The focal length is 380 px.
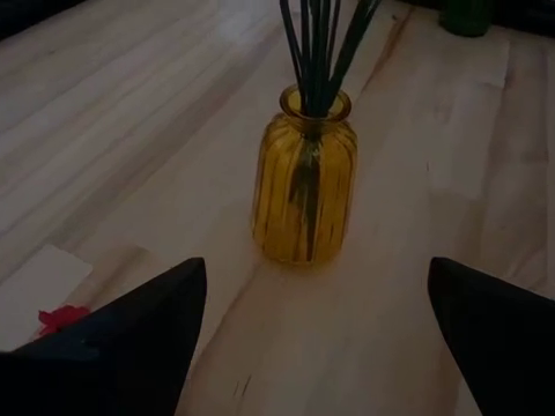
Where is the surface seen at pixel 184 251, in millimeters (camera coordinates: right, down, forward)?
(-65, 30, 262)

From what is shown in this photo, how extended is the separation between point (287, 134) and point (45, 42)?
383mm

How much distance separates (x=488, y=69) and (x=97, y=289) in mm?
467

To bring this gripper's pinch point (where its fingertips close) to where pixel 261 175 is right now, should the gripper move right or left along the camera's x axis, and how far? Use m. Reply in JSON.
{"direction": "left", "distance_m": 0.022}

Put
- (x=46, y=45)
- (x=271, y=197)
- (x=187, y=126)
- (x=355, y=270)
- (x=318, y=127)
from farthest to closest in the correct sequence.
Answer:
(x=46, y=45) → (x=187, y=126) → (x=355, y=270) → (x=271, y=197) → (x=318, y=127)

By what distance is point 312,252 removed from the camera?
245 millimetres

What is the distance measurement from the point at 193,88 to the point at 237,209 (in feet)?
0.548

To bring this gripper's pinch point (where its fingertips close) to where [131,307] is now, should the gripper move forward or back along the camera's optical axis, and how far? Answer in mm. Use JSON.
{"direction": "back", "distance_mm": 36}

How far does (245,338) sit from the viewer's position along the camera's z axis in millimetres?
224

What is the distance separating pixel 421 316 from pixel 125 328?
0.214 m

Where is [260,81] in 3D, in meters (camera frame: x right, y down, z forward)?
(-0.018, -0.134, 0.398)

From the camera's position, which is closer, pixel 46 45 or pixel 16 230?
pixel 16 230

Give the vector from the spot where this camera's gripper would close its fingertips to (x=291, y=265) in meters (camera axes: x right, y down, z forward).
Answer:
(-0.003, 0.019, 0.148)

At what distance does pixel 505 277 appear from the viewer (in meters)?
0.256

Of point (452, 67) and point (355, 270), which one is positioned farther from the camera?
point (452, 67)

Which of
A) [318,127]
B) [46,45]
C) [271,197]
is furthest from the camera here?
[46,45]

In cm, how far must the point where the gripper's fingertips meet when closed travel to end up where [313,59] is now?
11.3

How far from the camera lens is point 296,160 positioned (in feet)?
0.674

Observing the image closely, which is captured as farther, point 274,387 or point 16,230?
point 16,230

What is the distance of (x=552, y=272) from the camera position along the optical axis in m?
0.261

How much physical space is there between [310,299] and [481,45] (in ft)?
1.404

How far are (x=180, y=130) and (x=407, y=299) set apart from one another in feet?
0.785

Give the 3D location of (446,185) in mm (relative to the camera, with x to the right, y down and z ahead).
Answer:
(143, -19, 312)

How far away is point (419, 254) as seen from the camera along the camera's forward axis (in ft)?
0.874

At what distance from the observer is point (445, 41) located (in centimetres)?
47.5

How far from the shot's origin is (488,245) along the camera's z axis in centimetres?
27.4

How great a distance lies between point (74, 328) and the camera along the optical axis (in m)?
0.065
